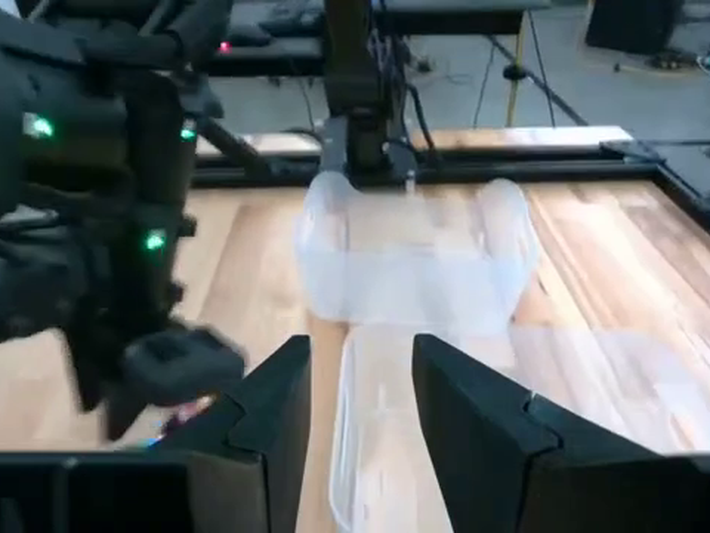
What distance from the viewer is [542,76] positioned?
3.93 meters

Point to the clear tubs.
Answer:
[416,259]

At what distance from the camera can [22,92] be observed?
0.546 ft

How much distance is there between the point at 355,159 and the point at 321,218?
0.15 m

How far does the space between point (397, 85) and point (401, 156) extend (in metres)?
0.09

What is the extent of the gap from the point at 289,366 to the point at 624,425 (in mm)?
355

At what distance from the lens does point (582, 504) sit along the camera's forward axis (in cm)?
5.2

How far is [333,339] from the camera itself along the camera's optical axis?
42.1 centimetres

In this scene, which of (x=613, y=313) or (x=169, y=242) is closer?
(x=169, y=242)

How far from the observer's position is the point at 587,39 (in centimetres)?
457.6

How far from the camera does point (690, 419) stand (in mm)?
362

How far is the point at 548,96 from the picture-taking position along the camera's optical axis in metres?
3.53

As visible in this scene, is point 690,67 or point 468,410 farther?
point 690,67

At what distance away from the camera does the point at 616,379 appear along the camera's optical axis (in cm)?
39.1

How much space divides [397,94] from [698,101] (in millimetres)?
3767

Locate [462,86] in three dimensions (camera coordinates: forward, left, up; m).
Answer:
(3.476, -0.758, 1.282)

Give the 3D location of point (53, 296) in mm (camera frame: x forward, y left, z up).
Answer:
(212, 140, -14)
